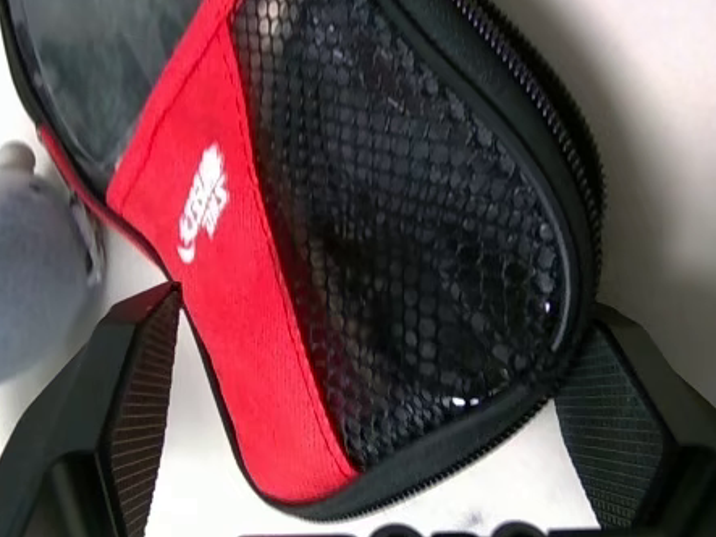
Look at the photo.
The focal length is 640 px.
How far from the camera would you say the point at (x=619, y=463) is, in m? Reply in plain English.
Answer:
The camera sees the point at (x=619, y=463) at a depth of 0.098 meters.
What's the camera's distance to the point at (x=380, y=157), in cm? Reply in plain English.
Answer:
From where the picture was taken, the point at (x=380, y=157) is about 13.1 centimeters away.
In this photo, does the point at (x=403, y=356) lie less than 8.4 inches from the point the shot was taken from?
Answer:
yep
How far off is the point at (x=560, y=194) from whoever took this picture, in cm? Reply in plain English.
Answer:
The distance from the camera to the point at (x=560, y=194) is 10.8 centimeters.
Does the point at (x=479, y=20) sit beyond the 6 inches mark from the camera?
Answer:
nope
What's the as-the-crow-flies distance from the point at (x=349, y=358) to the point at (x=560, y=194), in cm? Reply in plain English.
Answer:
Measured in 3D, the distance from the point at (x=349, y=358) to the point at (x=560, y=194) is 6.2 centimeters.
